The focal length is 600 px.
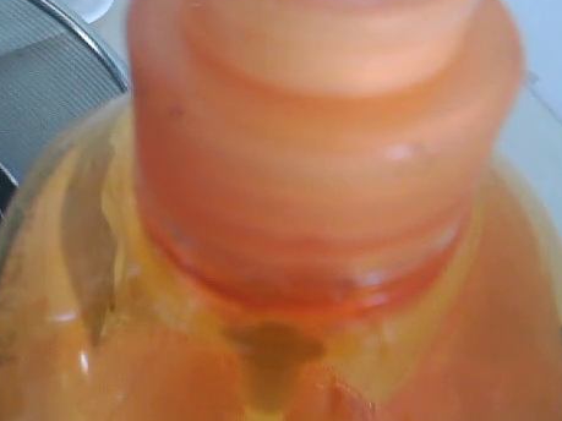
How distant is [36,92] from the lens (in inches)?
9.07

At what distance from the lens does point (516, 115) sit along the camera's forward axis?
1.347 feet

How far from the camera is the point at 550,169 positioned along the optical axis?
39.8 cm

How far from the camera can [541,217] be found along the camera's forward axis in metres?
0.371

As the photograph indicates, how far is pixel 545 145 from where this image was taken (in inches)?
16.02

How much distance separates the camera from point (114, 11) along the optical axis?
1.104 ft

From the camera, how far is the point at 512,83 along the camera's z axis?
1.354 ft

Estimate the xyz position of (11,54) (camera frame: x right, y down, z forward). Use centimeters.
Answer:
(-10.4, -6.1, 23.1)

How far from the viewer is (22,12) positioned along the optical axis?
0.713ft

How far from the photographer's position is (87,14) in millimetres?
330
